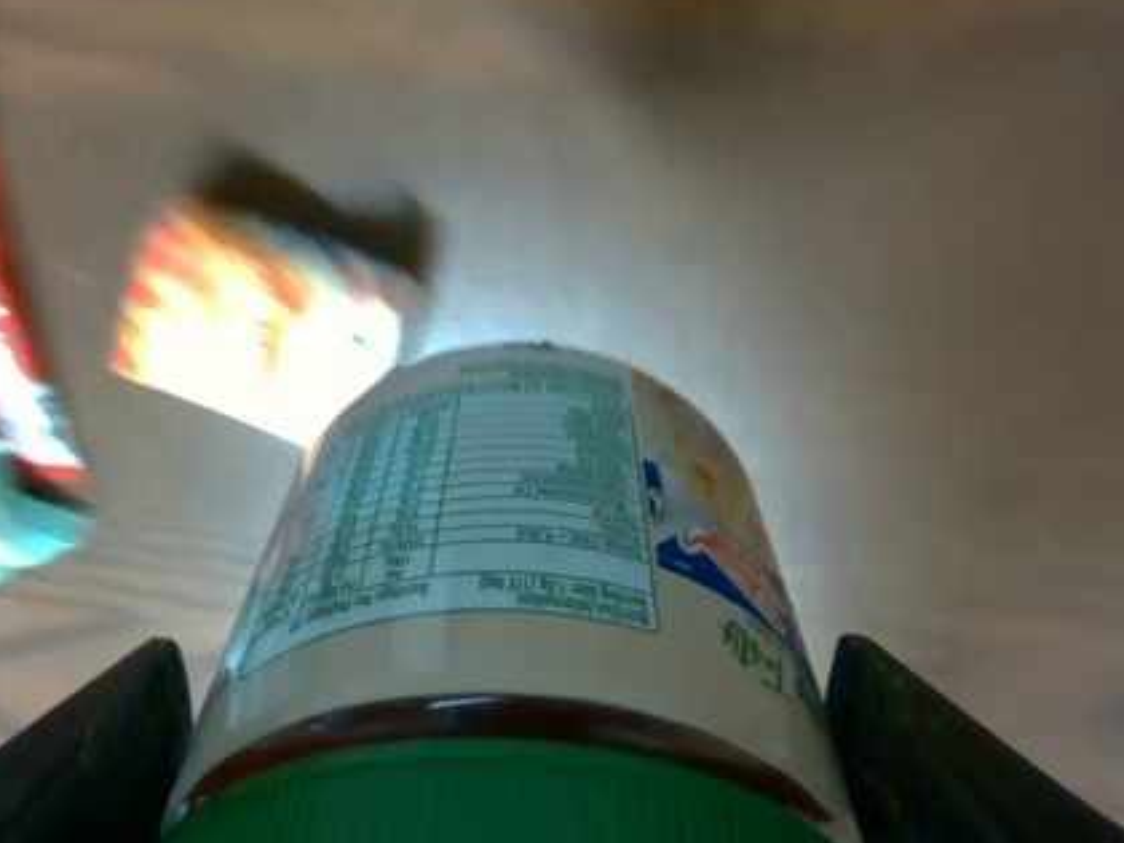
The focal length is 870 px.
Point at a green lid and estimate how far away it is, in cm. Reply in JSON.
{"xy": [440, 809], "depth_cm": 5.9}
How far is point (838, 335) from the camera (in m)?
0.24
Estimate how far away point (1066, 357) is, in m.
0.23
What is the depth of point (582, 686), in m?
0.07
